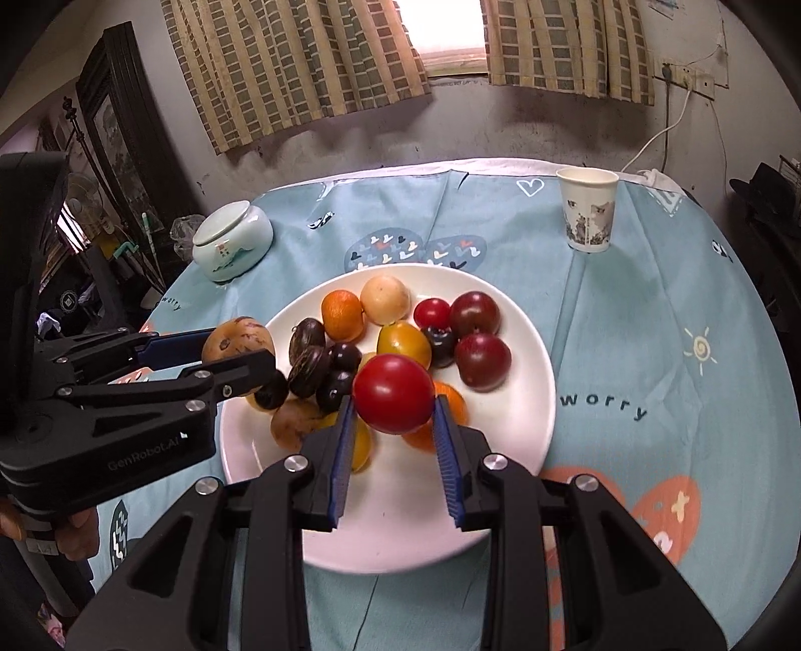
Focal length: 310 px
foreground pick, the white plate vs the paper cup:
The white plate
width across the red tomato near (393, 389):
3.1 centimetres
